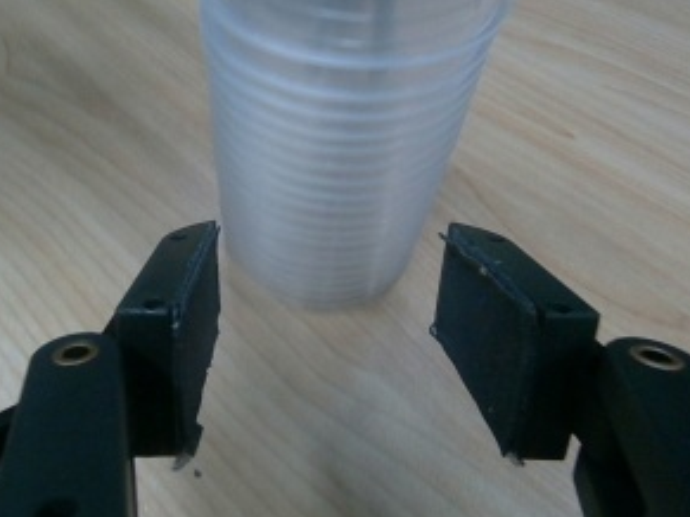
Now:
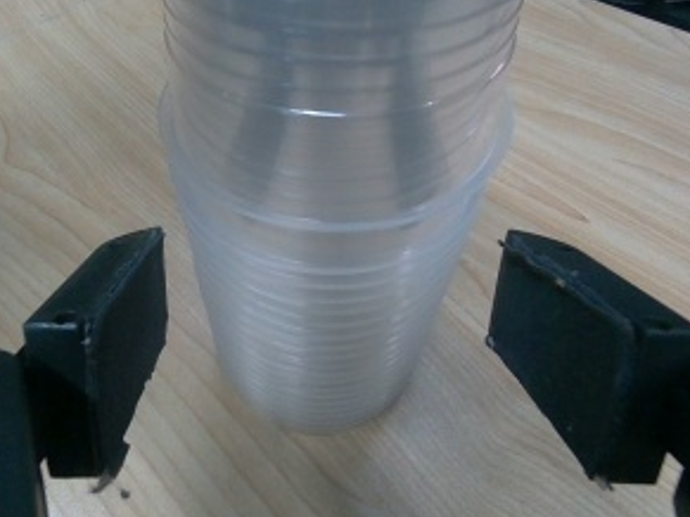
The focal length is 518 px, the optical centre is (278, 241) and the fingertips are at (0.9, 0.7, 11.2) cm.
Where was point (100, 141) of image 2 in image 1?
[103, 55]
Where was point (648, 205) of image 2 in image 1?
[630, 125]
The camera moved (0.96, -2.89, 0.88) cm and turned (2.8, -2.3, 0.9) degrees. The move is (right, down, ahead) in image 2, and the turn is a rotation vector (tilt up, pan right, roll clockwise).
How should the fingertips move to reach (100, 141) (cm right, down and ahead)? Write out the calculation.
Same point in image 1: (103, 55)
Lens distortion: small
Without the rotation = (103, 55) rotated by (-2.8, 2.3, -0.9) degrees = (126, 88)
Parallax in y = 88 - 141 = -53 px
Pixels from centre = 88 - 241 = -153 px
Depth = (focal length * move down - pixels from centre * move ahead) / parallax = (518 * (-2.89) - (-153) * 0.88) / (-53) = (-1497.02 - (-134.64)) / (-53) = -1362.38 / (-53) = 25.7 cm
Right of the camera = (x - centre x) * depth / focal length = (100 - 278) * 25.7 / 518 = -8.8 cm
Down from the camera = (y - centre y) * depth / focal length = (141 - 241) * 25.7 / 518 = -5.0 cm
From the fingertips = (right, down, depth) - fingertips = (-8.8, -5.0, 25.7) - (0.9, 0.7, 11.2) = (-9.7, -5.7, 14.5) cm
Between the fingers? no
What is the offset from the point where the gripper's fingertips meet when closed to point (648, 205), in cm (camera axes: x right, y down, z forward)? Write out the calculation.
Same point in image 1: (630, 125)
Lens distortion: small
Without the rotation = (630, 125) rotated by (-2.8, 2.3, -0.9) degrees = (656, 143)
Parallax in y = 143 - 205 = -62 px
Pixels from centre = 143 - 241 = -98 px
Depth = (focal length * move down - pixels from centre * move ahead) / parallax = (518 * (-2.89) - (-98) * 0.88) / (-62) = (-1497.02 - (-86.24)) / (-62) = -1410.78 / (-62) = 22.8 cm
Right of the camera ~ 16.5 cm
Down from the camera ~ -1.6 cm
From the fingertips = (right, down, depth) - fingertips = (16.5, -1.6, 22.8) - (0.9, 0.7, 11.2) = (15.6, -2.3, 11.6) cm
Between the fingers? no
